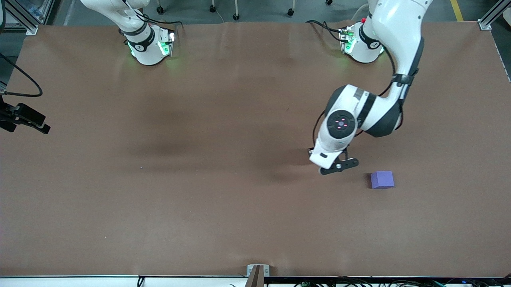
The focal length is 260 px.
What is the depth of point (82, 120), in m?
1.193
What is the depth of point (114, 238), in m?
1.012
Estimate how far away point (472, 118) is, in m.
1.162
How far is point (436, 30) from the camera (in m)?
1.347
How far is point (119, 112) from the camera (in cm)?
120.5
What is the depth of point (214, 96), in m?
1.224
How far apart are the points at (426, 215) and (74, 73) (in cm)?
169.5
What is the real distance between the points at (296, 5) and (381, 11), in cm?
205.8
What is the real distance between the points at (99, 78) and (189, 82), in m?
0.442
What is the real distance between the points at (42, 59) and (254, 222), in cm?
131.7
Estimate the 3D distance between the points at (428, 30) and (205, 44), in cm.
114.0
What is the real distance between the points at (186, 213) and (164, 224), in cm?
9.2
